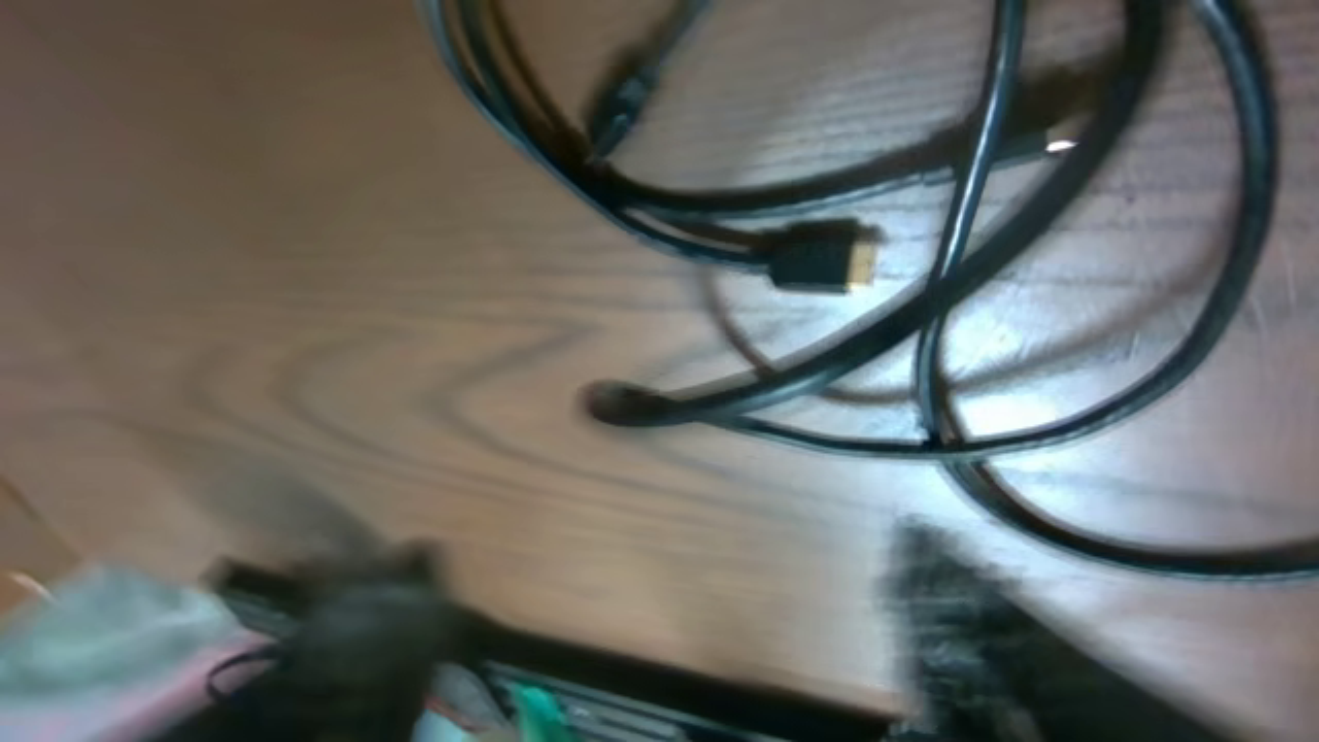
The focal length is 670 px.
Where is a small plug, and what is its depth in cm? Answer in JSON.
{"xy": [821, 254], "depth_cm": 18.7}
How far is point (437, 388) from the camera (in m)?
0.301
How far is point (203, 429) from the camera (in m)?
0.431
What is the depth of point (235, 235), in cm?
30.3
